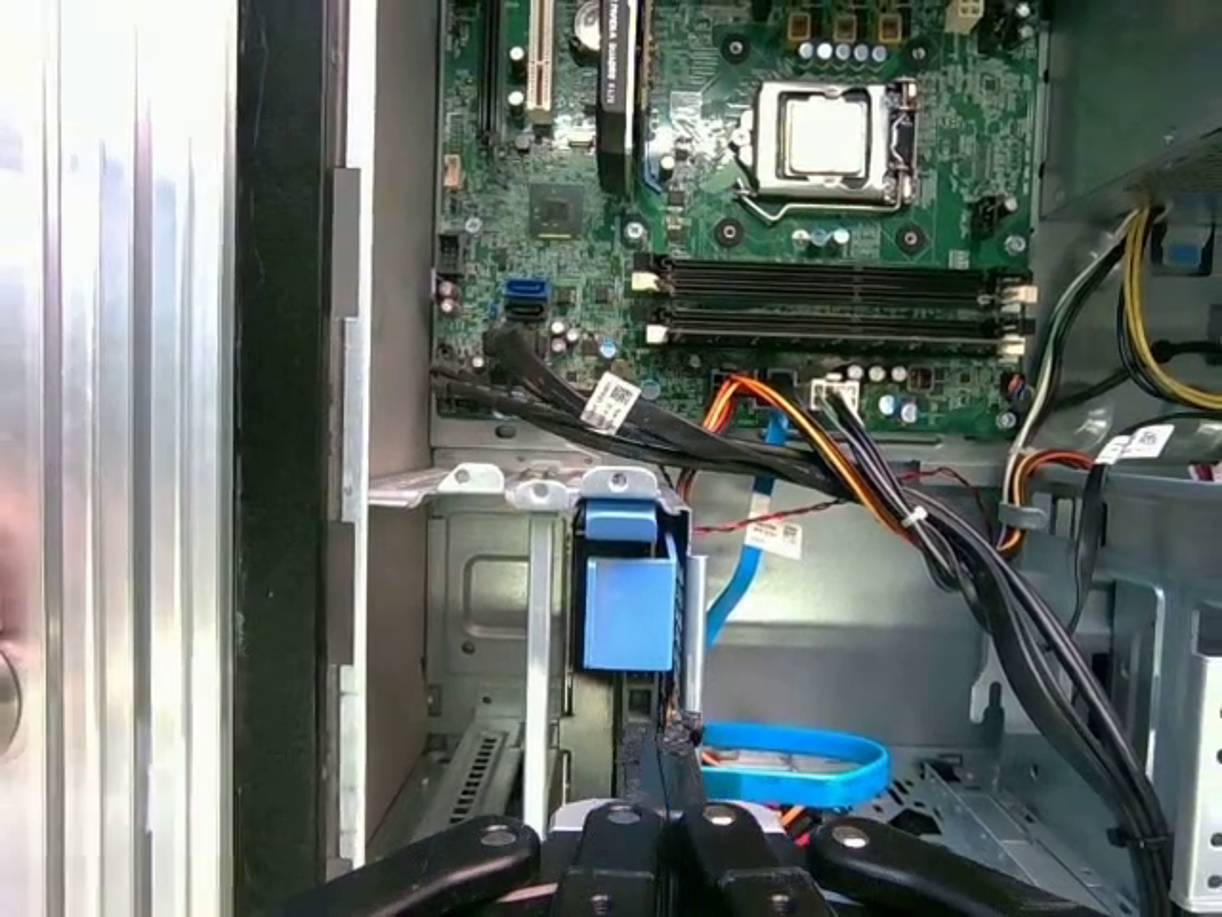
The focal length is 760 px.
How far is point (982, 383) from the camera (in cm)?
31.2
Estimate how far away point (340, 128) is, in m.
0.158
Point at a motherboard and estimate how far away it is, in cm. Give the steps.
Location: (697, 191)
Opposite edges: (440, 206), (1030, 219)
Span in the image = √((1030 − 440)² + (219 − 206)²) = 590 px
Real span ≈ 24.2 cm
Distance from the camera = focal length × real span ÷ span in the image = 760 × 24.2 ÷ 590 = 31.2 cm
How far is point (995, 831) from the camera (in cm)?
28.1
